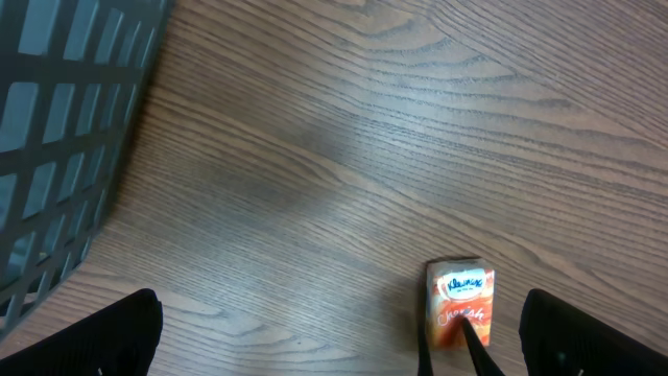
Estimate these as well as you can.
1. How far ahead of the fingertips, along the gripper's axis, is the pack at 458,298, in cm? Use a full sentence.
The forward distance from the fingertips along the approach axis to the pack at 458,298 is 14.3 cm.
2. does the gripper need to shift right to line up with the pack at 458,298
Yep.
